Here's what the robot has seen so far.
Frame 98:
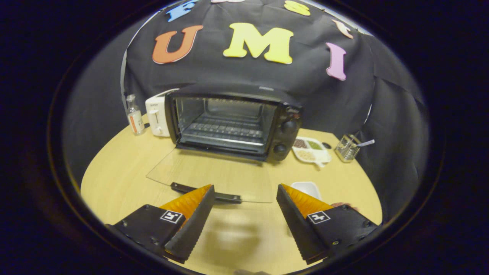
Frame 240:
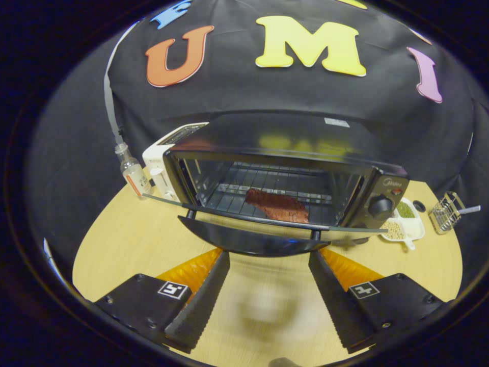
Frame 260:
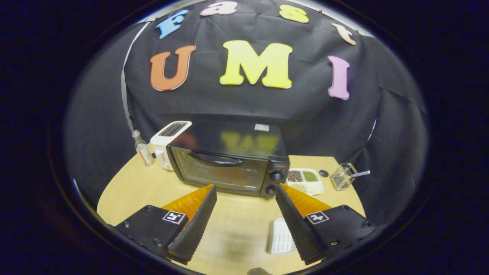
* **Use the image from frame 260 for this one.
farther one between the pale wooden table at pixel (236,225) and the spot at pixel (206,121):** spot at pixel (206,121)
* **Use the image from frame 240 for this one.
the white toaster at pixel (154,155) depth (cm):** 31.0
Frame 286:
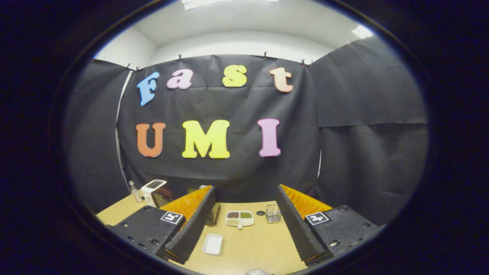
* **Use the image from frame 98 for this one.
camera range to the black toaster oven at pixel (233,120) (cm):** 48.0
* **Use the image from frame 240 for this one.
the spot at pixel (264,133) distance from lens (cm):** 23.0
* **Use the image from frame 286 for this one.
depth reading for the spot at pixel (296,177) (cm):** 85.0
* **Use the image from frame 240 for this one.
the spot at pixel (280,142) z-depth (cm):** 19.7
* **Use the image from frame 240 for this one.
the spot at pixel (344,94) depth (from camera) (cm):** 35.7
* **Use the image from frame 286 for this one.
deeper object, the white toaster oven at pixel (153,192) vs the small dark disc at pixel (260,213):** small dark disc
